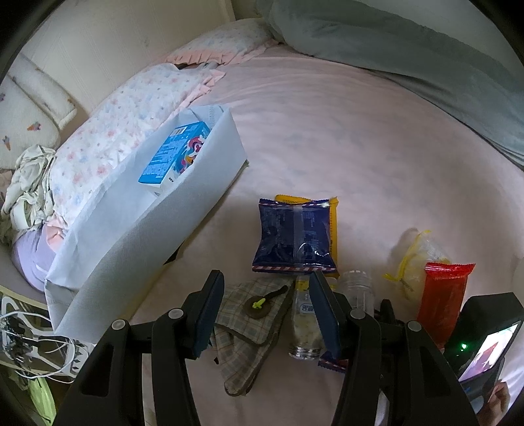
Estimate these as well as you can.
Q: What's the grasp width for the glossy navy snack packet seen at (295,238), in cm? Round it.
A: 7 cm
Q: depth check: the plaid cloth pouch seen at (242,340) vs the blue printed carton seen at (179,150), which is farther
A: the blue printed carton
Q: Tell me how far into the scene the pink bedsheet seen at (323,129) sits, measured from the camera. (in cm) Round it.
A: 32 cm
